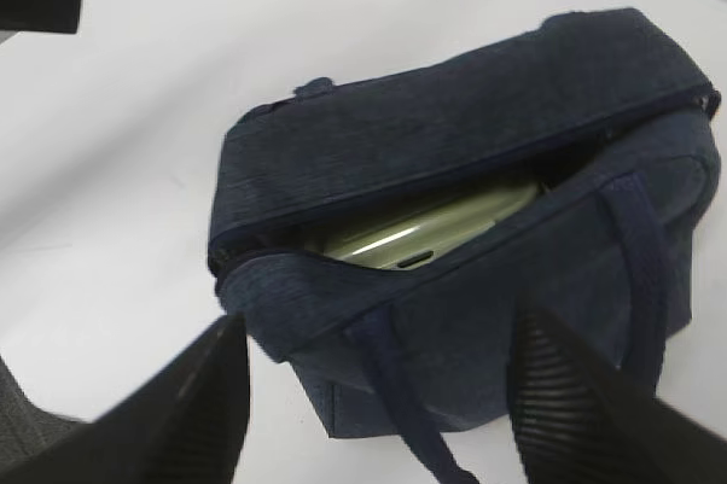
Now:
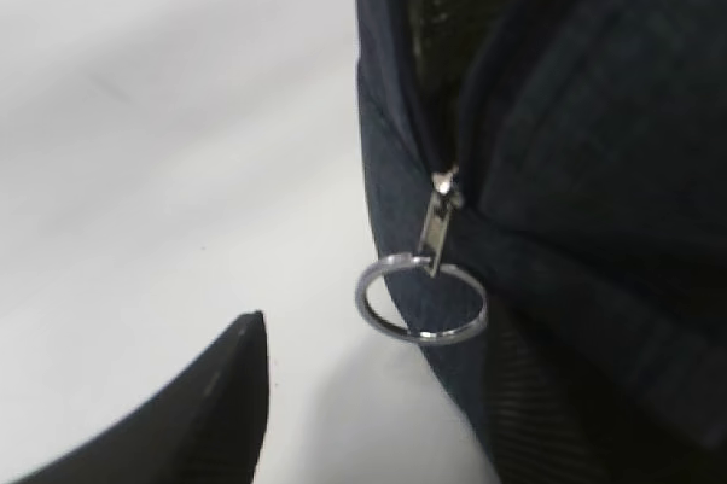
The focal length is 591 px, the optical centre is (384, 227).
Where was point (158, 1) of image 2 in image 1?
[204, 106]
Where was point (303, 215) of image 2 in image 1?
hidden
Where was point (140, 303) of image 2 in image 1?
[189, 303]
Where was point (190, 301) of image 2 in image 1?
[210, 303]
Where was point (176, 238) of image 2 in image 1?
[206, 269]
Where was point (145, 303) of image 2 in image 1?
[191, 303]
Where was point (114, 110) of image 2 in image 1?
[178, 189]
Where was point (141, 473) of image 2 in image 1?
on the gripper
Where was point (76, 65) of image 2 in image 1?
[159, 157]
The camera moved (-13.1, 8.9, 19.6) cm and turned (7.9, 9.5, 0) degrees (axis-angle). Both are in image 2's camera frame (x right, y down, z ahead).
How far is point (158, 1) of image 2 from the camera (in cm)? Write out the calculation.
Match in image 1: (204, 106)
Lens distortion: small
Without the rotation = (204, 106) rotated by (-7.9, -9.5, 0) degrees = (95, 184)
Shift in y = 184 - 1 = 183 px
Pixels from centre = 184 - 227 = -43 px
Depth = (focal length * move down - pixels from centre * move ahead) / shift = (591 * 8.9 - (-43) * 19.6) / 183 = (5259.9 - (-842.8)) / 183 = 6102.7 / 183 = 33.3 cm
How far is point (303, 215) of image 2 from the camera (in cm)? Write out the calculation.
Match in image 1: hidden, so can't triangulate
Depth by eye: about 22.7 cm
